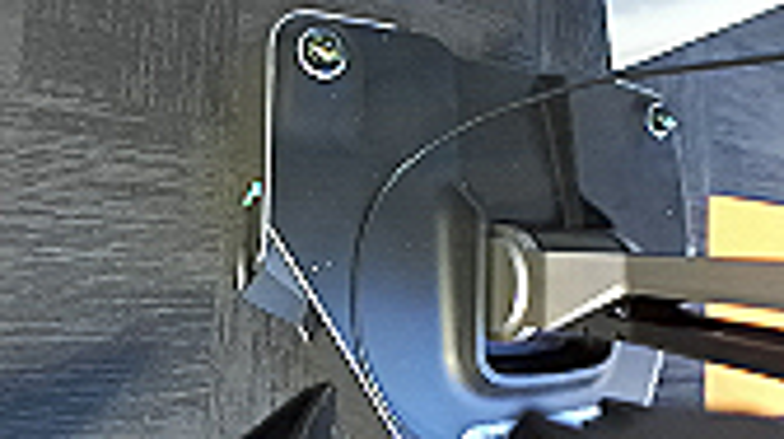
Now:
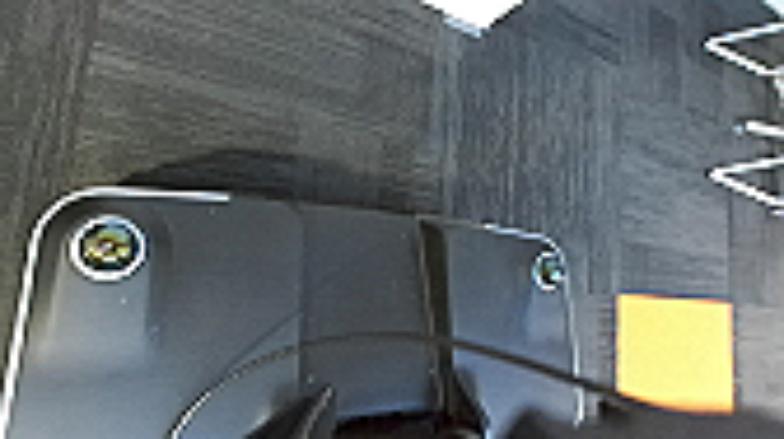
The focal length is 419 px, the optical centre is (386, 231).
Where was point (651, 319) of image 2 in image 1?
[742, 220]
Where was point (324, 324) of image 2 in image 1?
[470, 147]
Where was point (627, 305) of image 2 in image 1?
[718, 206]
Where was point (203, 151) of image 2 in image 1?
hidden
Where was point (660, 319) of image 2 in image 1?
[752, 221]
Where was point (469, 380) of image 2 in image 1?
[593, 204]
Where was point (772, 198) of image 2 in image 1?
out of view
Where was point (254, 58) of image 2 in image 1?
out of view
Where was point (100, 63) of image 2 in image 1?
out of view
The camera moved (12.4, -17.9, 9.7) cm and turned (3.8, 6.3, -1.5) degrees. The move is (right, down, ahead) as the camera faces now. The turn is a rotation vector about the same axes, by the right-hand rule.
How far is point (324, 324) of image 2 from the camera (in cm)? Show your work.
Same point in image 1: (470, 147)
Lens distortion: small
With the camera's turn undone = (470, 147) rotated by (-3.8, -6.3, 1.5) degrees = (424, 178)
Parallax in y = 178 − 324 = -146 px
Pixels from centre = 178 − 231 = -53 px
Depth = (focal length × move down − pixels from centre × move ahead) ÷ parallax = (419 × (-17.9) − (-53) × 9.7) ÷ (-146) = (-7500.1 − (-514.1)) ÷ (-146) = -6986 ÷ (-146) = 47.8 cm
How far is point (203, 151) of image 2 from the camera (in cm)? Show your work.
Same point in image 1: hidden, so can't triangulate
Depth ≈ 65.3 cm
